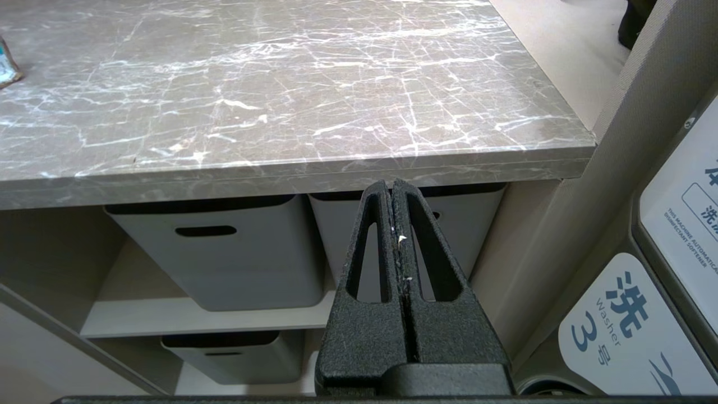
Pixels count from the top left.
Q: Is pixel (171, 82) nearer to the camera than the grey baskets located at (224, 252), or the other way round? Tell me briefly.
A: Should be pixel (171, 82).
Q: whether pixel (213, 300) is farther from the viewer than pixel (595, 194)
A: yes
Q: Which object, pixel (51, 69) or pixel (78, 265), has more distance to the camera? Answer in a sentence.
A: Pixel (78, 265), it's more distant.
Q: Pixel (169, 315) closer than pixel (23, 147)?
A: no
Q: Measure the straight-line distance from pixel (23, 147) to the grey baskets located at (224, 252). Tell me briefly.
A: Somewhere around 9.6 inches.
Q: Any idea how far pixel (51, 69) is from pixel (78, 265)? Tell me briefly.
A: Roughly 14.6 inches.
